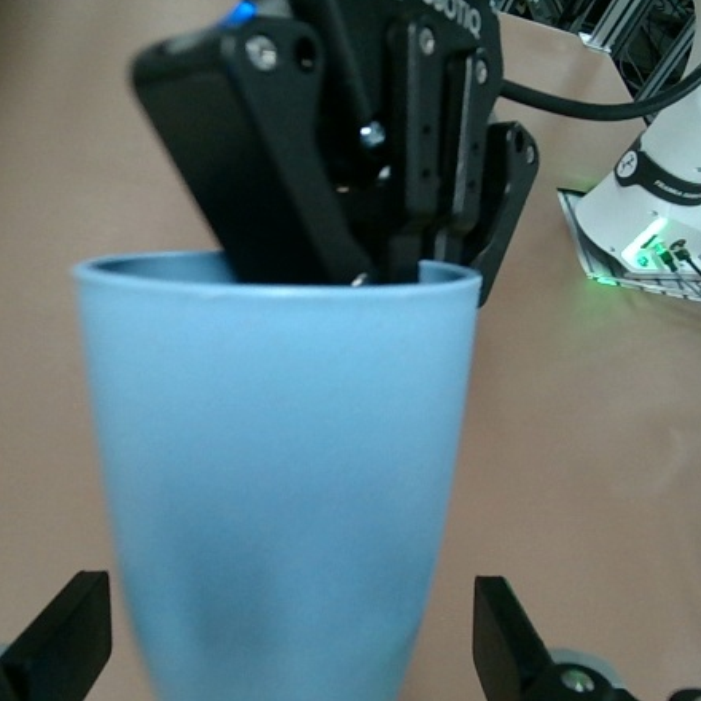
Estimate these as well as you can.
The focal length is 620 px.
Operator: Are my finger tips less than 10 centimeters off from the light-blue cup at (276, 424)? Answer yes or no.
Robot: Yes
